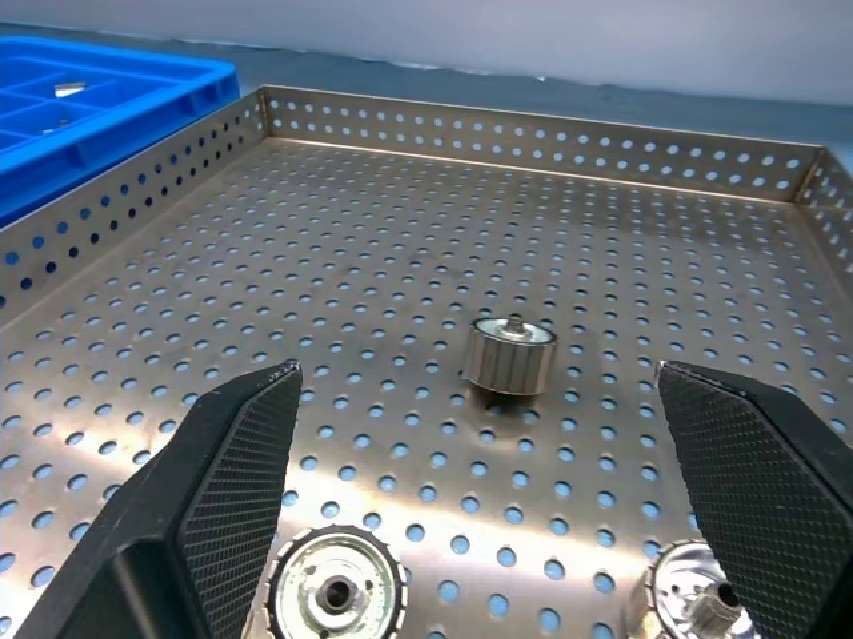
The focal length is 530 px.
How wide is the metal roller at pixel 511,352, for grasping purposes? Use cm. 3.4 cm
From this vantage point, how far off is the metal roller at pixel 511,352? Use cm. 20.8 cm
